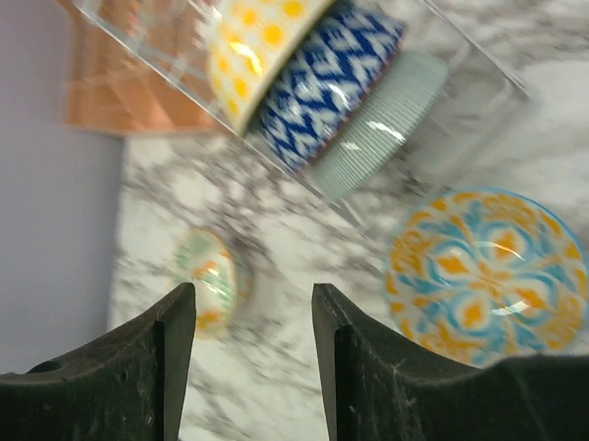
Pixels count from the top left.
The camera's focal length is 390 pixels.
As viewed by the camera, the gripper fingers sit, relative to the blue-patterned bowl at (325, 84), on the left.
the way the orange-blue patterned bowl at (484, 274) has to move sideways to be horizontally centred in the shot: left.
Direction to move the gripper sideways, away from the teal bowl at (380, 123): left.
Since the teal bowl at (380, 123) won't move, the yellow-sun bowl at (255, 45) must go to the right in the image to meet it.
Toward the orange-blue patterned bowl at (484, 274), the teal bowl at (380, 123) must move in the image in this vertical direction: down.
